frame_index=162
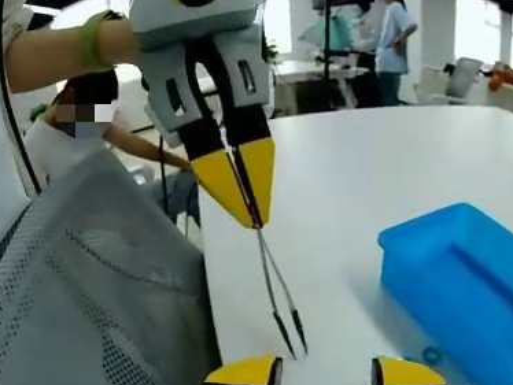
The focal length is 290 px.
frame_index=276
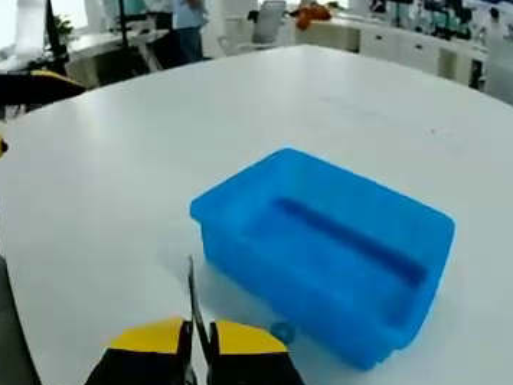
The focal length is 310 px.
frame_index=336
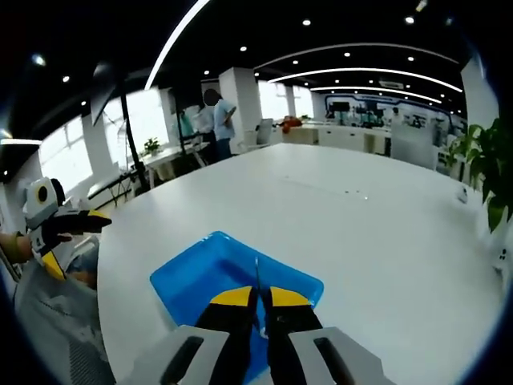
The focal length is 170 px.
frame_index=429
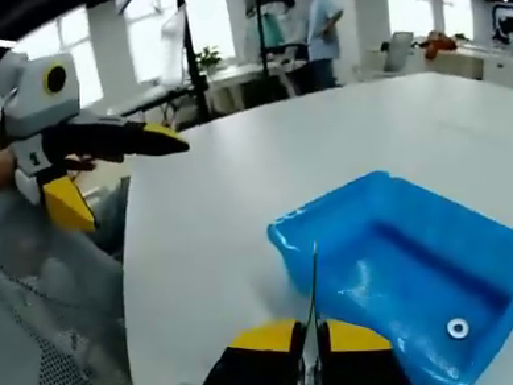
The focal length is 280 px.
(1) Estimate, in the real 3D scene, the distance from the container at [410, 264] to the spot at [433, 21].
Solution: 5894 millimetres
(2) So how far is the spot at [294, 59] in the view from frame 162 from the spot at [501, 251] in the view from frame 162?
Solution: 4147 millimetres
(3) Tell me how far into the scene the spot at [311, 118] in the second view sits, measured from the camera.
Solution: 477 millimetres
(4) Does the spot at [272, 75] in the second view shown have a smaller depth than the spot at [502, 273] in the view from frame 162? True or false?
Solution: false
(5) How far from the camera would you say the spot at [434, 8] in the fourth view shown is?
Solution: 3698 millimetres
